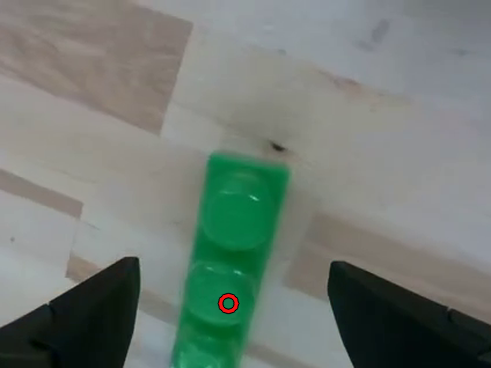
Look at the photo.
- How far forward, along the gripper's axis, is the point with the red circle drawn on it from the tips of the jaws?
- 2.2 cm.
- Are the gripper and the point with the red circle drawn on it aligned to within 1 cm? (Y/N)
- N.
